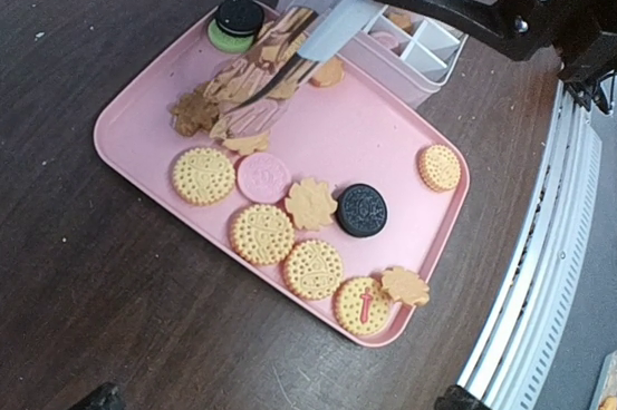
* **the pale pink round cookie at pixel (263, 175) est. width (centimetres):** 4.4
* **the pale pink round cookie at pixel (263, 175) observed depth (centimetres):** 30.1
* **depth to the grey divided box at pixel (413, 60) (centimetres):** 33.4
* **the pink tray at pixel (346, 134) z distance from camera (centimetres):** 33.4
